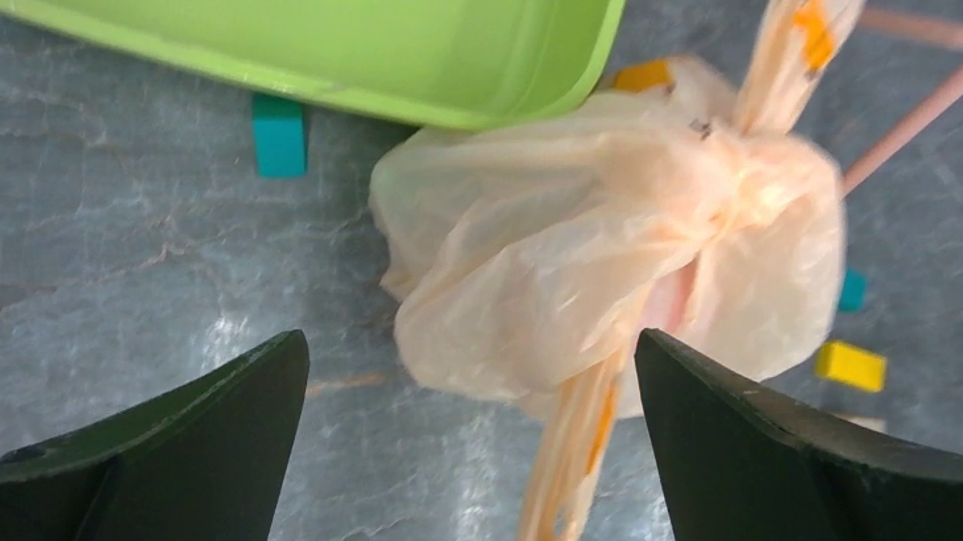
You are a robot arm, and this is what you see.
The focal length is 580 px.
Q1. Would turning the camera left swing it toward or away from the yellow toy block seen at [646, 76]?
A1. away from

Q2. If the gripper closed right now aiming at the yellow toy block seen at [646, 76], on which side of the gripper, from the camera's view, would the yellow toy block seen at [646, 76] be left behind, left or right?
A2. right

